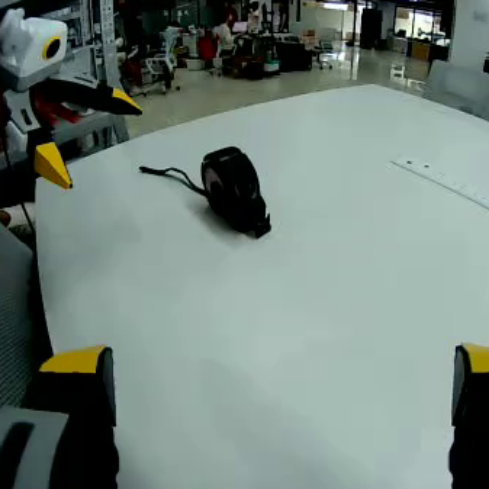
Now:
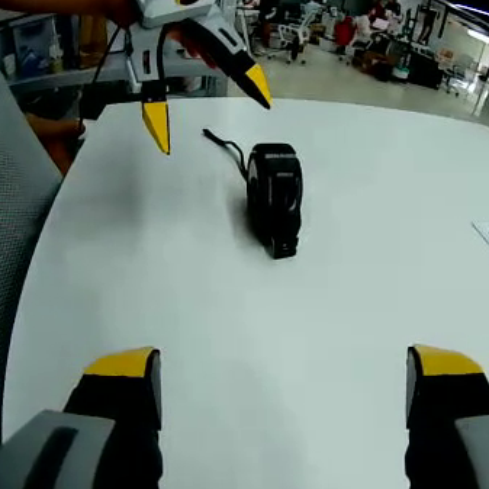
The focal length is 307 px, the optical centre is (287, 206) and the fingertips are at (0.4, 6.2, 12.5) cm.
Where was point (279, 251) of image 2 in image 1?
[258, 231]
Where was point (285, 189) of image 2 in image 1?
[247, 179]
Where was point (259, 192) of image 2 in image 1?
[225, 190]
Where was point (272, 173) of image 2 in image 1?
[231, 171]
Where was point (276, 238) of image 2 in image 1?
[251, 222]
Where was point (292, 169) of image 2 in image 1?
[245, 162]
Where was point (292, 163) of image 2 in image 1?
[243, 158]
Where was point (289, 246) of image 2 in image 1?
[264, 223]
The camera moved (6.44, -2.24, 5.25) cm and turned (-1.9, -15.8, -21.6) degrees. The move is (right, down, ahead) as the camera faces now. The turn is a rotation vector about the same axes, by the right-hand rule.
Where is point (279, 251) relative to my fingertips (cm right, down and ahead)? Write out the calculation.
In image 1: (258, 231)
Lens distortion: small
With the camera's turn undone = (258, 231) rotated by (1.9, 15.8, 21.6) degrees = (336, 225)
Shift in x = 336 - 279 = 57 px
Pixels from centre = 336 - 287 = 49 px
Depth = (focal length * move right - pixels from centre * move ahead) / shift = (307 * 6.44 - 49 * 5.25) / 57 = (1977.08 - 257.25) / 57 = 1719.83 / 57 = 30.2 cm
Right of the camera = (x - centre x) * depth / focal length = (279 - 287) * 30.2 / 307 = -0.8 cm
Down from the camera = (y - centre y) * depth / focal length = (251 - 206) * 30.2 / 307 = 4.4 cm
From the fingertips = (right, down, depth) - fingertips = (-0.8, 4.4, 30.2) - (0.4, 6.2, 12.5) = (-1.2, -1.8, 17.7) cm
Would the fingertips close on that exact spot? no
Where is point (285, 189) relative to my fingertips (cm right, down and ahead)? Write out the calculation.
In image 1: (247, 179)
Lens distortion: small
With the camera's turn undone = (247, 179) rotated by (1.9, 15.8, 21.6) degrees = (345, 172)
Shift in x = 345 - 285 = 60 px
Pixels from centre = 345 - 287 = 58 px
Depth = (focal length * move right - pixels from centre * move ahead) / shift = (307 * 6.44 - 58 * 5.25) / 60 = (1977.08 - 304.5) / 60 = 1672.58 / 60 = 27.9 cm
Right of the camera = (x - centre x) * depth / focal length = (285 - 287) * 27.9 / 307 = -0.2 cm
Down from the camera = (y - centre y) * depth / focal length = (189 - 206) * 27.9 / 307 = -1.5 cm
From the fingertips = (right, down, depth) - fingertips = (-0.2, -1.5, 27.9) - (0.4, 6.2, 12.5) = (-0.6, -7.7, 15.4) cm
Would the fingertips close on that exact spot? no
